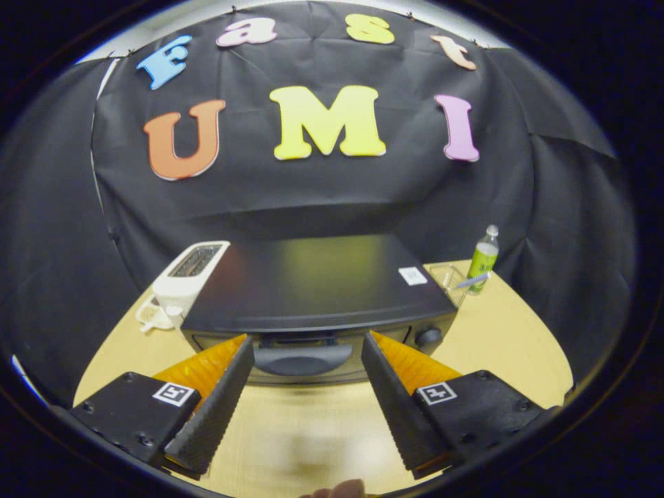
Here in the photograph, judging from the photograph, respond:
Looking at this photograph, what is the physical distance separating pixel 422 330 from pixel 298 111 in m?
0.76

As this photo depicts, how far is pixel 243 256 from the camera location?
34.8 centimetres

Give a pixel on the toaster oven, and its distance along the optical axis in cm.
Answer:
(317, 290), 25.8 cm

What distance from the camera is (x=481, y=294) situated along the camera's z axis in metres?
0.46

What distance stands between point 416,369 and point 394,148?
754 mm

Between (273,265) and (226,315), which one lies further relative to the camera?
(273,265)

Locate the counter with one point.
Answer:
(503, 346)

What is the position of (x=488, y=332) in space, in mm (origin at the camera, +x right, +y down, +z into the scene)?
(341, 197, 351)

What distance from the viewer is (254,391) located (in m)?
0.26

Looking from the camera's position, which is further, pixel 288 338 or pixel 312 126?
pixel 312 126

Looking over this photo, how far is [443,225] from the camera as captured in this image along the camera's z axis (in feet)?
2.59

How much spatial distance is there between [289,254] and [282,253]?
1.2 cm

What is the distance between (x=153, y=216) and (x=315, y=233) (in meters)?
0.66

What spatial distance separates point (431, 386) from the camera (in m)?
0.07

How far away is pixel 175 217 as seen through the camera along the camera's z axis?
0.69 meters

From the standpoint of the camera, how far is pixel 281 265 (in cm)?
31.5

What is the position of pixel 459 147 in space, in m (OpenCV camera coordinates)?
(0.494, -0.435, 0.650)

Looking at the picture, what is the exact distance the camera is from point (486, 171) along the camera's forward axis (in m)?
0.69

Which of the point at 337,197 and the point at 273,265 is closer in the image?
the point at 273,265
